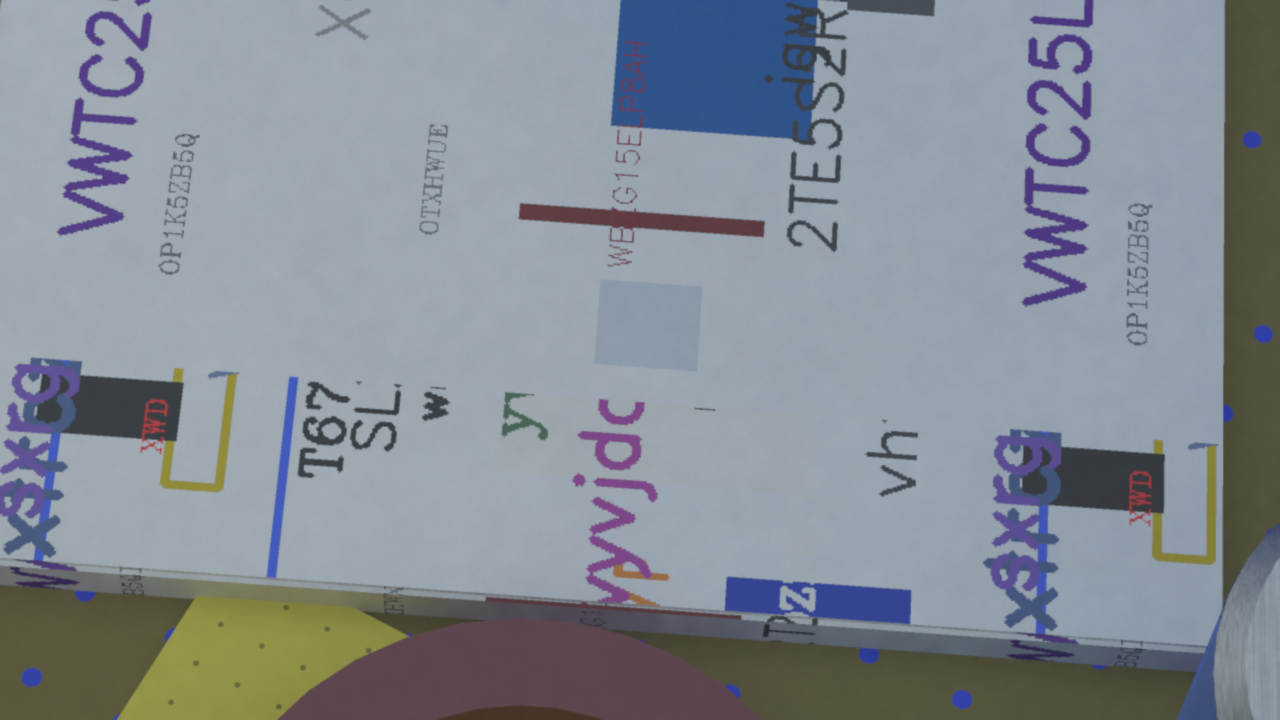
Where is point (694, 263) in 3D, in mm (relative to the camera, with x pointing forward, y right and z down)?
(744, 10, -17)

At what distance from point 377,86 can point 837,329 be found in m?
0.10

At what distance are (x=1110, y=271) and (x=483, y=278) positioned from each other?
0.366 ft

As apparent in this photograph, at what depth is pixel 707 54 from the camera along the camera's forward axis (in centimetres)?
76.3

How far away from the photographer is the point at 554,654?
2.274 feet

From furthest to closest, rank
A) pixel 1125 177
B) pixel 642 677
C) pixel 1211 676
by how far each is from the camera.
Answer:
pixel 1125 177 → pixel 642 677 → pixel 1211 676

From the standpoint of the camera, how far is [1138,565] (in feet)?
2.37

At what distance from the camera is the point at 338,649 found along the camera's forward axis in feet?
2.36

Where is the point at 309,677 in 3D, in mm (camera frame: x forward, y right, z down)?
(716, -56, 54)

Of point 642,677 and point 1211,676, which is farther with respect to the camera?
point 642,677

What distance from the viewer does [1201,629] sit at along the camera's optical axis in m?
0.72

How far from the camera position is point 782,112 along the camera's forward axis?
0.76 metres

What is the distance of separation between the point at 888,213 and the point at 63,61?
15.1cm

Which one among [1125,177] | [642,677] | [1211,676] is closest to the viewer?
[1211,676]

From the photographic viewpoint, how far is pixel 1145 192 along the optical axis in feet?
2.47

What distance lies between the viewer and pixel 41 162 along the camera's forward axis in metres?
0.75

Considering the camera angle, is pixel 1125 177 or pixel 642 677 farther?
pixel 1125 177

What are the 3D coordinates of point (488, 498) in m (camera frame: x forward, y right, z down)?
(0.723, -0.026, 0.024)

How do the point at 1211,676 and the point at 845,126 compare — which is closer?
the point at 1211,676

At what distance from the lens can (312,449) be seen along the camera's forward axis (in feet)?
2.38

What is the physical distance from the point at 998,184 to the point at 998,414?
4.6cm

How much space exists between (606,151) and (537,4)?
0.108ft

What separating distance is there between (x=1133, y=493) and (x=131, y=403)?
17.5 cm
